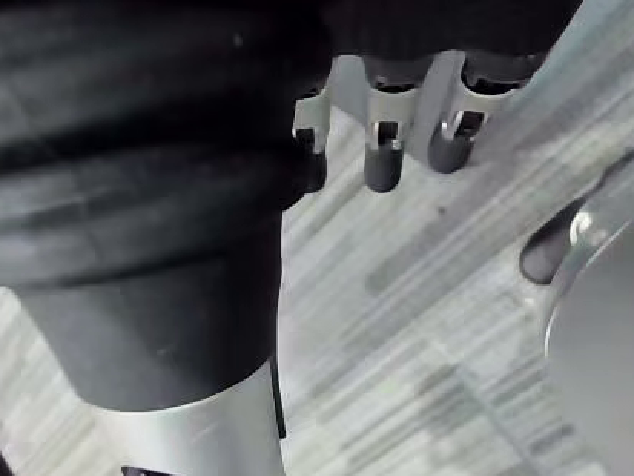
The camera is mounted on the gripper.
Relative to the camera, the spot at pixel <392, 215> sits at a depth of 610 millimetres.
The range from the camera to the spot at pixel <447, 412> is 580 millimetres.
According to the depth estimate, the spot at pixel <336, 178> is 643 millimetres from the camera.
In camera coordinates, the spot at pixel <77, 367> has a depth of 63 millimetres.
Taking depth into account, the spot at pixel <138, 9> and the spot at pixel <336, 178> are 600 millimetres apart.
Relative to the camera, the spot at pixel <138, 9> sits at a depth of 47 millimetres.
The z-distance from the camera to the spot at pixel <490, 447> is 557 millimetres.
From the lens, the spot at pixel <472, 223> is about 568 millimetres away.
